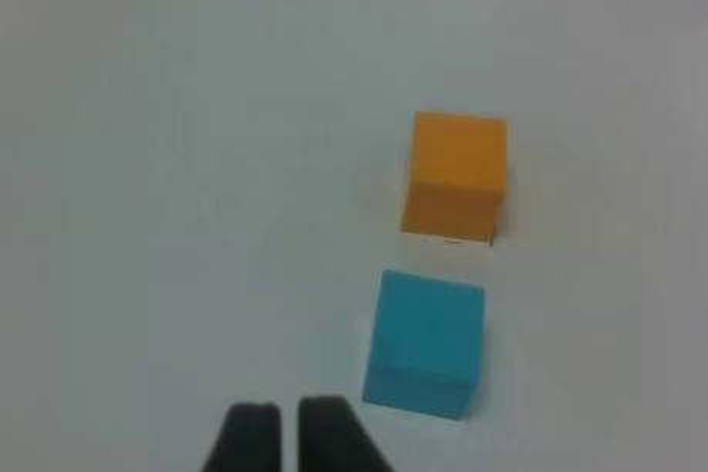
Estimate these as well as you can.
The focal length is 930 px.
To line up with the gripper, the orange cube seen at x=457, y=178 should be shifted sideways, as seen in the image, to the left.
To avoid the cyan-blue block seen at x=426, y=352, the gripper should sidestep left.
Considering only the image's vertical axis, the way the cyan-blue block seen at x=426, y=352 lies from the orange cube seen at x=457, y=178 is down.
